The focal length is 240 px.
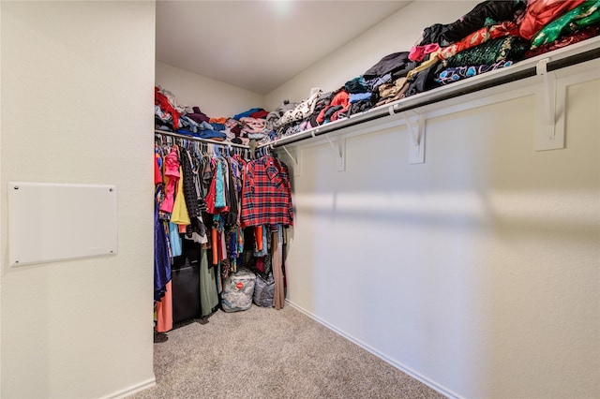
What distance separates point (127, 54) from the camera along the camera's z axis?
4.64 ft

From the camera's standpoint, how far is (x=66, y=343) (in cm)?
129

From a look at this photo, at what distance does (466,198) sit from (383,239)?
60 cm

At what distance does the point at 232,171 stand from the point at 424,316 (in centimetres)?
199

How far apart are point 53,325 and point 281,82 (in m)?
2.79

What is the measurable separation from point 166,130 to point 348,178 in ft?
5.44

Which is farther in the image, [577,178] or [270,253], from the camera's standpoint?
[270,253]

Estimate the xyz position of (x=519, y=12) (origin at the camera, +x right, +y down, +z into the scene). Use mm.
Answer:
(990, -842, 1085)

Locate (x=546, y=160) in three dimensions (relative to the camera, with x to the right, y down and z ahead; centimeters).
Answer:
(115, -18, 112)

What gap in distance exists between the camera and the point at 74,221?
129 centimetres

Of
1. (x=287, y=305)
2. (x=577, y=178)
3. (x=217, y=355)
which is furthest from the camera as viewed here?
(x=287, y=305)

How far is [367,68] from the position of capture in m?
1.96

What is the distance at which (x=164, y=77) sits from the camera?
247 centimetres

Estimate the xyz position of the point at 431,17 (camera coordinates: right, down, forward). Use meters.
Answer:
(0.85, -1.17, 1.55)

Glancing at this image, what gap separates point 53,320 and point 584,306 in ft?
8.28

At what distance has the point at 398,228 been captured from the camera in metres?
1.69

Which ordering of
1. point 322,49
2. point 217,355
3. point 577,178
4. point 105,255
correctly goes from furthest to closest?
point 322,49 → point 217,355 → point 105,255 → point 577,178

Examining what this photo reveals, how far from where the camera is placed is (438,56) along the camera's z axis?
128 cm

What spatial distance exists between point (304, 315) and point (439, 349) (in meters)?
1.27

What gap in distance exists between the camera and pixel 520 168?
1189 mm

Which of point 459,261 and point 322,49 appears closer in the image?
point 459,261

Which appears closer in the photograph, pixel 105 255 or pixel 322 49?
pixel 105 255

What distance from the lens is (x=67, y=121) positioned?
1266 mm
